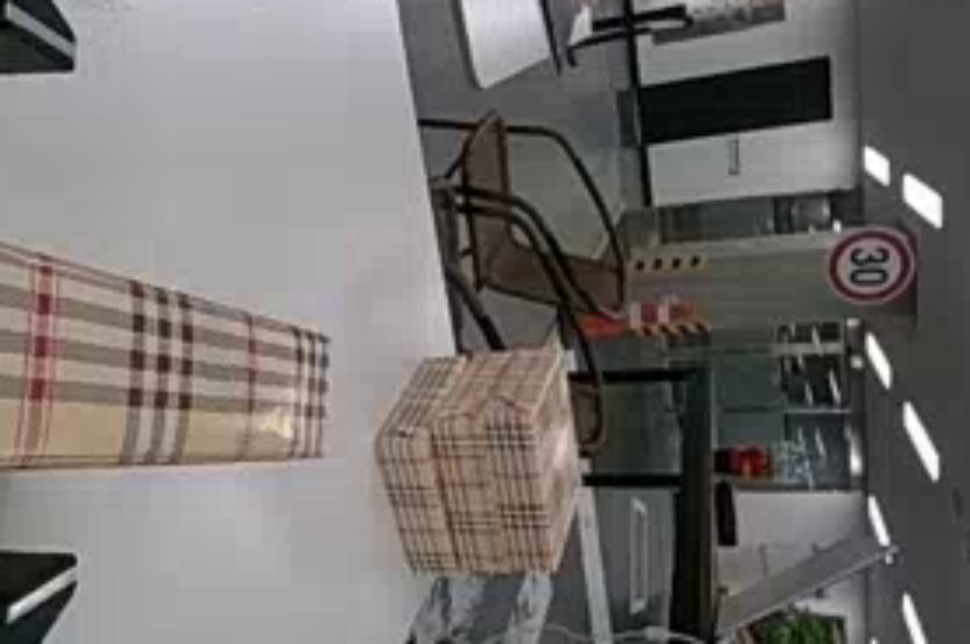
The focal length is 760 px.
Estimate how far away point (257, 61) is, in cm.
35.7
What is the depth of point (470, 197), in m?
1.801
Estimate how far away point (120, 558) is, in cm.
25.6
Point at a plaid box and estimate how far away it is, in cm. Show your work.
Location: (110, 372)
Edges: (59, 260), (59, 467)
Span in pixels = 467 − 260 = 207 px
Real span ≈ 2.9 cm
Distance from the camera = focal length × real span ÷ span in pixels = 760 × 2.9 ÷ 207 = 10.6 cm
